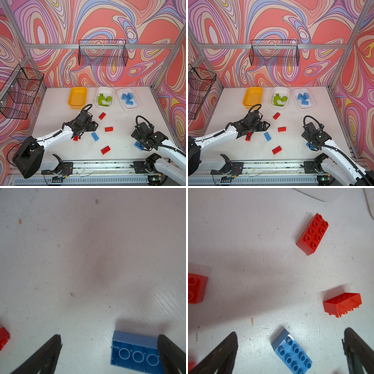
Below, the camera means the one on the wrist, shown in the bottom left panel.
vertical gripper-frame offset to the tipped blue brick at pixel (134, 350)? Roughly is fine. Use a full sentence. In the end effector frame, the vertical misalignment between the approach axis and the tipped blue brick at pixel (134, 350) is 3 centimetres down.
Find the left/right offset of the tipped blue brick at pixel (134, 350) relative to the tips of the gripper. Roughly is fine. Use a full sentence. The lateral move that lines the hand up with the tipped blue brick at pixel (134, 350) is 3 centimetres to the right.
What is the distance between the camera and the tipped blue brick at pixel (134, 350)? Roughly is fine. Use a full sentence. The camera is separated from the tipped blue brick at pixel (134, 350) by 12 centimetres.
